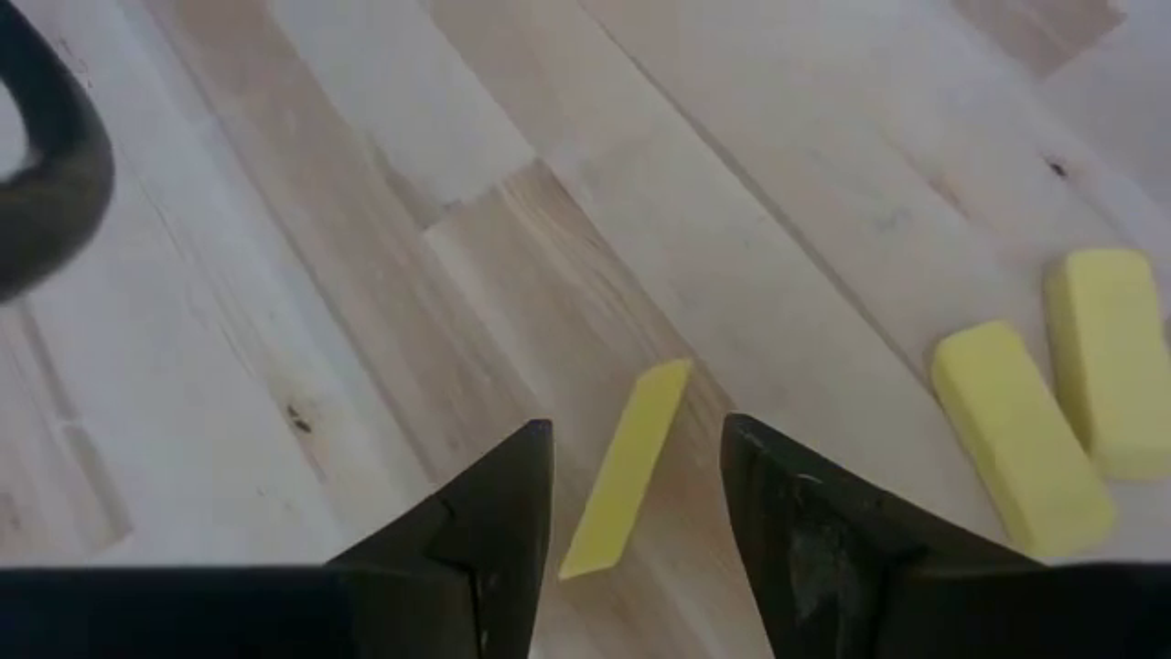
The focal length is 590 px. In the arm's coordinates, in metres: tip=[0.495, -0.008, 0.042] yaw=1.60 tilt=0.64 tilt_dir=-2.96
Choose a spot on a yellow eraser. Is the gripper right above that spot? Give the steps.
Yellow eraser: at (648, 414)
Spot straight below the gripper: (650, 459)
Offset right in the image ≈ 0.000 m
Offset up in the image ≈ 0.011 m
Image right, in the arm's axes = (cos(yaw), sin(yaw)) = (cos(1.60), sin(1.60)) = (-0.029, 1.000)
Image up, in the arm's axes = (-sin(yaw), cos(yaw)) = (-1.000, -0.029)
Move = offset right * image right + offset up * image up = 0.000 * (-0.029, 1.000) + 0.011 * (-1.000, -0.029) = (-0.011, 0.000) m
Target = tip + move = (0.495, -0.008) + (-0.011, 0.000) = (0.484, -0.008) m
Distance to move = sqrt((-0.011)^2 + 0.000^2) = 0.011 m
Lined up (within 0.02 m)? 0.011 < 0.02, so yes
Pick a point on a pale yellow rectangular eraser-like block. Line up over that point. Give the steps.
Pale yellow rectangular eraser-like block: at (1047, 487)
Spot straight below the gripper: (650, 459)
Offset right in the image ≈ 0.098 m
Offset up in the image ≈ -0.009 m
Image right, in the arm's axes = (cos(yaw), sin(yaw)) = (cos(1.60), sin(1.60)) = (-0.029, 1.000)
Image up, in the arm's axes = (-sin(yaw), cos(yaw)) = (-1.000, -0.029)
Move = offset right * image right + offset up * image up = 0.098 * (-0.029, 1.000) + (-0.009) * (-1.000, -0.029) = (0.006, 0.098) m
Target = tip + move = (0.495, -0.008) + (0.006, 0.098) = (0.501, 0.090) m
Distance to move = sqrt(0.006^2 + 0.098^2) = 0.098 m
Lined up to begin with (within 0.02 m)? 0.098 >= 0.02, so no
